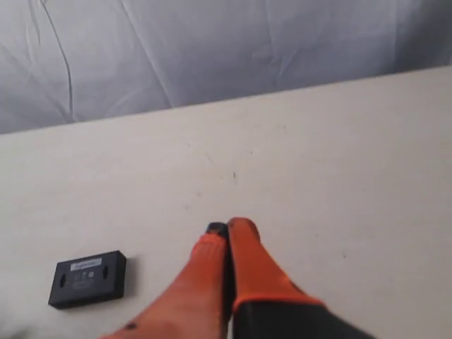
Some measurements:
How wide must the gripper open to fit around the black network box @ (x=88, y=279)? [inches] 2 in
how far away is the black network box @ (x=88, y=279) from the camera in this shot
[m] 0.42 m
